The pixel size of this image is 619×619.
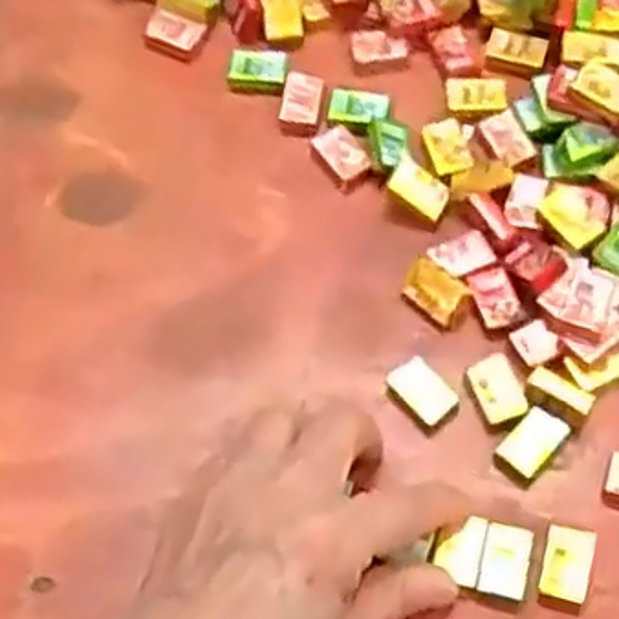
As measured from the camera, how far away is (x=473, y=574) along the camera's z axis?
39.0 cm

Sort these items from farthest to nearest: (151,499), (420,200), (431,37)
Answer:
1. (431,37)
2. (420,200)
3. (151,499)

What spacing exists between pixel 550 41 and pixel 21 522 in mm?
300

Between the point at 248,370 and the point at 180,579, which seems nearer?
the point at 180,579

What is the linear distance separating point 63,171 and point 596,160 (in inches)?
8.84

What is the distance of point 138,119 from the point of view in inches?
19.80

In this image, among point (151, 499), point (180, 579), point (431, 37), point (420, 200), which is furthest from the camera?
point (431, 37)

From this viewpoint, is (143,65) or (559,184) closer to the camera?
(559,184)

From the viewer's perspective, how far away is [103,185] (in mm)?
485

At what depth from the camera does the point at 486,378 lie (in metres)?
0.42

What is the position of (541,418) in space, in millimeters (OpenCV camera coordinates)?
(87, 41, 415)

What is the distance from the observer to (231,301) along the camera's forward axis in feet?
1.49

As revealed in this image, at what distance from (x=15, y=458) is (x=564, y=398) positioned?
20.7cm

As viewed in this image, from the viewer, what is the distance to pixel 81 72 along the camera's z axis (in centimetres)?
51.8

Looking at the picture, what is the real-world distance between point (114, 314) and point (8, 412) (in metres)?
0.06

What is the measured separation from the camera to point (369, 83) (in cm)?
49.8

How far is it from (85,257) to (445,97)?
0.17 metres

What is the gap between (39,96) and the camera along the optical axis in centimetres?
51.1

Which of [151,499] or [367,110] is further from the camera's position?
[367,110]

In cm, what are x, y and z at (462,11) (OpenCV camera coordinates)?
(6.9, -13.4, 51.0)

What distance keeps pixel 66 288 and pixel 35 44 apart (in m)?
0.13

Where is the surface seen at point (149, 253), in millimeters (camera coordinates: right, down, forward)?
(-65, -22, 466)

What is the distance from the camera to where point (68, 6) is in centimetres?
53.3
